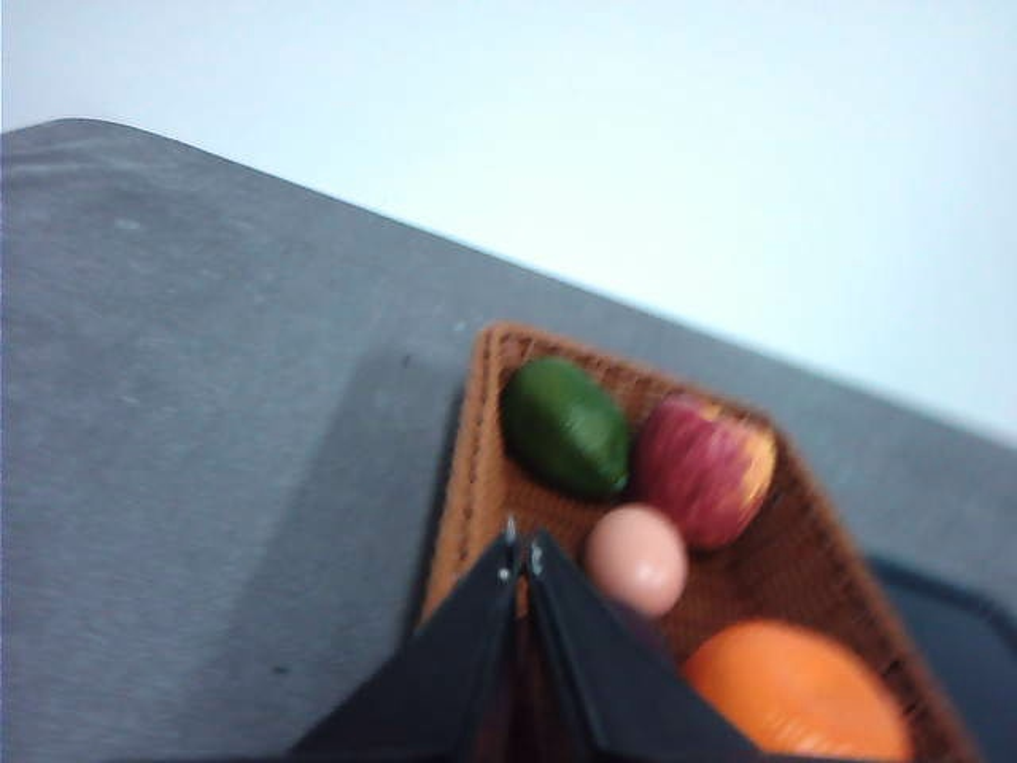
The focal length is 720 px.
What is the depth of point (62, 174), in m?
0.527
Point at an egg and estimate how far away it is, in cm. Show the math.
Location: (633, 560)
Endpoints: (590, 532), (685, 580)
Apparent size = √((685 − 590)² + (580 − 532)²) = 106 px
Physical size ≈ 4.5 cm
Distance from the camera = focal length × physical size ÷ apparent size = 720 × 4.5 ÷ 106 = 30.6 cm
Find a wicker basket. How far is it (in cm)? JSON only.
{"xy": [792, 568], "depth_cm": 35.4}
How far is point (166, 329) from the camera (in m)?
0.403
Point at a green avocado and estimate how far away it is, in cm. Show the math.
Location: (563, 425)
Endpoints: (513, 377), (623, 487)
Apparent size = √((623 − 513)² + (487 − 377)²) = 156 px
Physical size ≈ 8.2 cm
Distance from the camera = focal length × physical size ÷ apparent size = 720 × 8.2 ÷ 156 = 37.8 cm
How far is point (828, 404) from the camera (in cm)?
72.2
